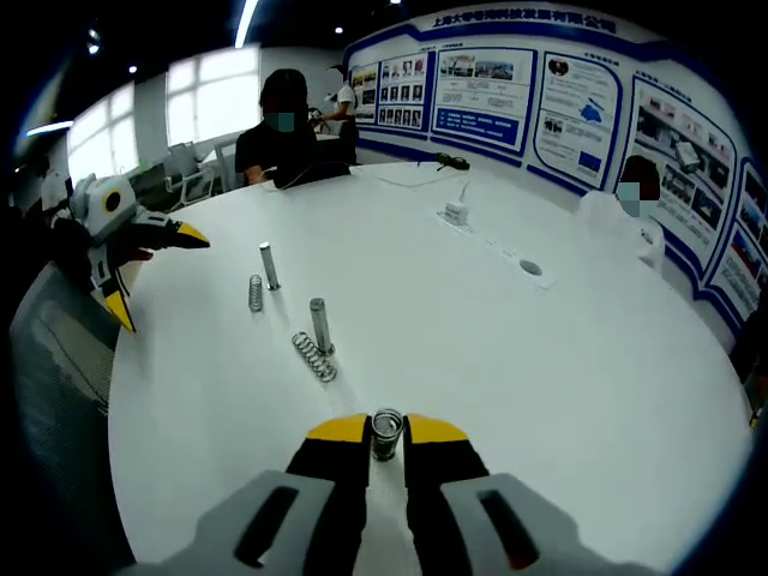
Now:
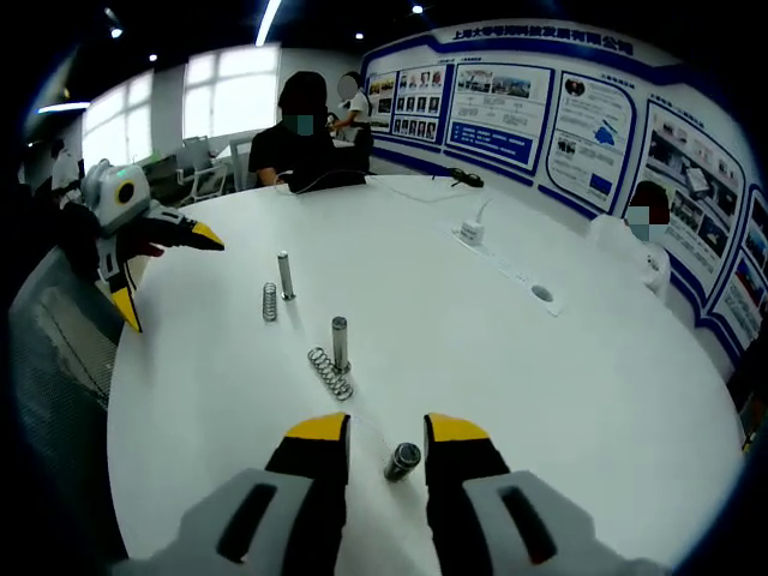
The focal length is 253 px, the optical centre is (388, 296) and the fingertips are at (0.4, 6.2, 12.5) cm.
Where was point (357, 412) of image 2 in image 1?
[341, 391]
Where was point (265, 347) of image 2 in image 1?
[255, 339]
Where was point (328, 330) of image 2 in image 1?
[308, 313]
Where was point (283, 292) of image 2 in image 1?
[268, 283]
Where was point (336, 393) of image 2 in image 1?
[320, 375]
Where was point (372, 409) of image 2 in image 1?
[355, 387]
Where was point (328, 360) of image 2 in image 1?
[311, 344]
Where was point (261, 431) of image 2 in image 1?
[259, 426]
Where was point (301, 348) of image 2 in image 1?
[287, 335]
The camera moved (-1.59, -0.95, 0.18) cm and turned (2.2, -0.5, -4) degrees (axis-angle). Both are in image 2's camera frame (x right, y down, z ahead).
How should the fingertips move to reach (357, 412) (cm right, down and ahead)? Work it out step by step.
Match in image 1: (341, 391)
Lens distortion: small
With the camera's turn undone = (341, 391) rotated by (-2.2, 0.5, 4) degrees = (336, 399)
Disparity in x = 336 - 357 = -21 px
Pixels from centre = 336 - 388 = -52 px
Depth = (focal length * move right - pixels from centre * move ahead) / disparity = (253 * (-1.59) - (-52) * 0.18) / (-21) = (-402.27 - (-9.36)) / (-21) = -392.91 / (-21) = 18.7 cm
Right of the camera ≈ -2.5 cm
Down from the camera ≈ 9.3 cm
From the fingertips = (right, down, depth) - fingertips = (-2.5, 9.3, 18.7) - (0.4, 6.2, 12.5) = (-2.9, 3.1, 6.2) cm
Would closing now pinch that exact spot? no
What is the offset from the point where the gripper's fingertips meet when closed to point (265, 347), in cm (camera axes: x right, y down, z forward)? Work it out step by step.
Match in image 1: (255, 339)
Lens distortion: too large to triangulate
Estimated depth ≈ 22.0 cm
Right of the camera ≈ -11.8 cm
Down from the camera ≈ 4.9 cm
From the fingertips = (right, down, depth) - fingertips = (-11.8, 4.9, 22.0) - (0.4, 6.2, 12.5) = (-12.2, -1.3, 9.5) cm
Would closing now pinch that exact spot? no
